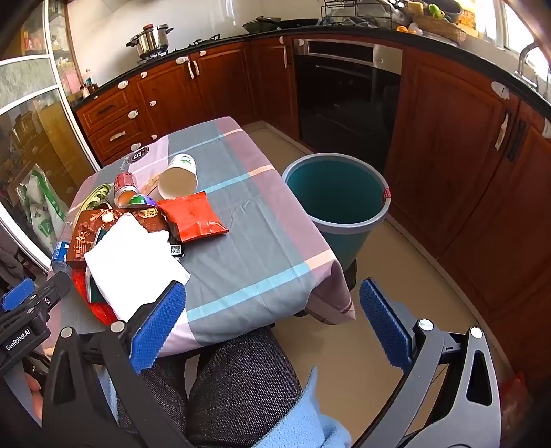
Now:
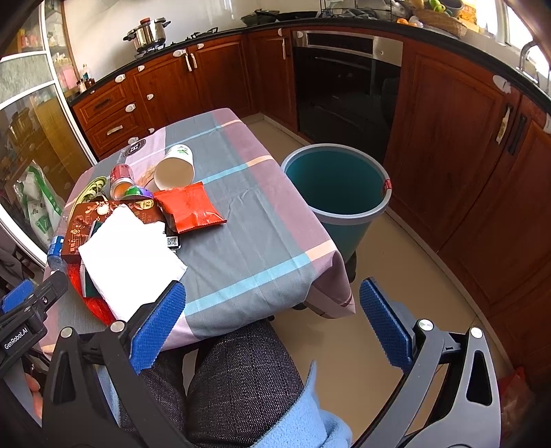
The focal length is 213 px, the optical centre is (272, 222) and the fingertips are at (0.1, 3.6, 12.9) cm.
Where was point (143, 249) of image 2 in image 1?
[147, 256]
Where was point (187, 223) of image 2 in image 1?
[191, 232]
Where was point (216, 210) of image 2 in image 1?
[219, 220]
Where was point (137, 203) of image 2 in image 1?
[141, 212]
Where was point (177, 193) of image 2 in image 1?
[181, 202]
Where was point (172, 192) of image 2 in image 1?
[175, 202]
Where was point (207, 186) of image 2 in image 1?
[210, 196]
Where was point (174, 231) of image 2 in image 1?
[178, 240]
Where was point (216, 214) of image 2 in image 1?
[219, 224]
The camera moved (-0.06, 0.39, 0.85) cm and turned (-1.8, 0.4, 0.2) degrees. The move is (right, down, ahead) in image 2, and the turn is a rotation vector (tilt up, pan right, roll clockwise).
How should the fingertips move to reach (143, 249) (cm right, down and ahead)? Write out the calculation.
In image 1: (147, 256)
Lens distortion: too large to triangulate
Depth ≈ 22.2 cm
Right of the camera ≈ -15.6 cm
Down from the camera ≈ 3.3 cm
Offset = (right, down, depth) - fingertips = (-15.6, 3.3, 22.2) - (0.1, 3.6, 12.9) = (-15.7, -0.3, 9.3) cm
Between the fingers? no
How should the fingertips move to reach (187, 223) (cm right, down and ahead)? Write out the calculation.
In image 1: (191, 232)
Lens distortion: small
Without the rotation = (191, 232) rotated by (1.8, -0.4, -0.2) degrees = (189, 226)
Shift in y = 226 - 223 = 3 px, too small to triangulate
Depth ≈ 25.7 cm
Right of the camera ≈ -10.8 cm
Down from the camera ≈ 0.2 cm
Offset = (right, down, depth) - fingertips = (-10.8, 0.2, 25.7) - (0.1, 3.6, 12.9) = (-10.9, -3.4, 12.8) cm
Between the fingers? no
